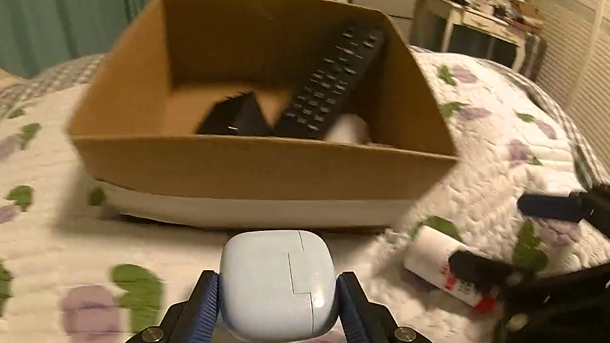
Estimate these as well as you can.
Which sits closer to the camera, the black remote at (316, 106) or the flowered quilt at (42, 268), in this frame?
the flowered quilt
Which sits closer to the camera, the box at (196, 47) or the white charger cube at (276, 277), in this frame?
the white charger cube
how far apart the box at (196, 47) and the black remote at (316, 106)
0.136 m
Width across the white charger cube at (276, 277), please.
0.044 m
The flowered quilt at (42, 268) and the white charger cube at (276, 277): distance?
0.161 m
